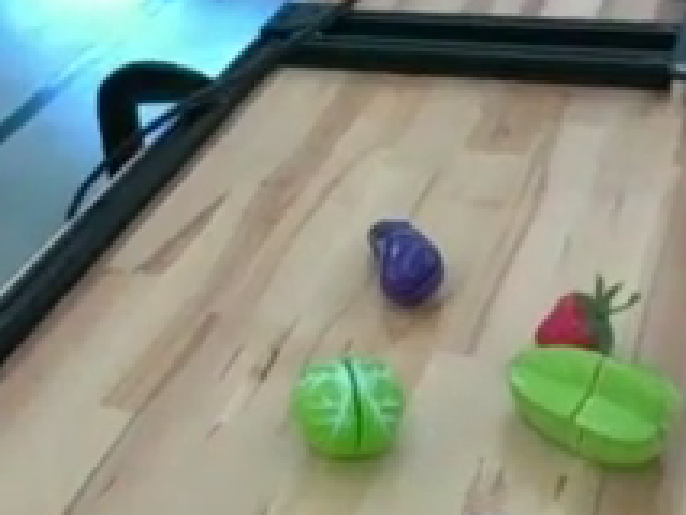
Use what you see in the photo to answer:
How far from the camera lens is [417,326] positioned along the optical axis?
597mm

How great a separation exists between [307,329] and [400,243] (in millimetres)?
73

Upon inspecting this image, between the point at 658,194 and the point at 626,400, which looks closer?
the point at 626,400

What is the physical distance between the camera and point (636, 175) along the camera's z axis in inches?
28.32

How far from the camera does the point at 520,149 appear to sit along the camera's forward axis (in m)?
0.759

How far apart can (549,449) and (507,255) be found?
168 mm

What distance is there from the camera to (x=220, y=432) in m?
0.526

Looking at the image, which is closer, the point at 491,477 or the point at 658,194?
the point at 491,477

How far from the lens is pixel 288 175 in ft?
2.453

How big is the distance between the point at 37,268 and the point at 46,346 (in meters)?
0.067

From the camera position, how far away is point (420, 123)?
0.800m

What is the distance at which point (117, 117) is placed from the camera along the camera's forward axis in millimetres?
817

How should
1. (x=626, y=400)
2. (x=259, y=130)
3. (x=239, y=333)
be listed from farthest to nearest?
(x=259, y=130), (x=239, y=333), (x=626, y=400)

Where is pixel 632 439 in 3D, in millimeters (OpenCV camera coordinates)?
(125, 81, 475)

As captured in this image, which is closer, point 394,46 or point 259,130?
point 259,130

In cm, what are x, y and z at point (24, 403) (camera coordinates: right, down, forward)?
(-17.5, 8.0, 55.1)

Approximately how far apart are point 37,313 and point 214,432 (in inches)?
6.25

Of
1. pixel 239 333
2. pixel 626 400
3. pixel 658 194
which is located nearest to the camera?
pixel 626 400

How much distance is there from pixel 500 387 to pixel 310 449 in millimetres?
105

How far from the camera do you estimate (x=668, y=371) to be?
557mm

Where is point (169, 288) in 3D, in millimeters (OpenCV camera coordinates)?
(-108, 19, 639)

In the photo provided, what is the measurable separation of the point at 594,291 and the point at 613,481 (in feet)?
0.502

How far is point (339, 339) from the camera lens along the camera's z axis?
58.8 centimetres
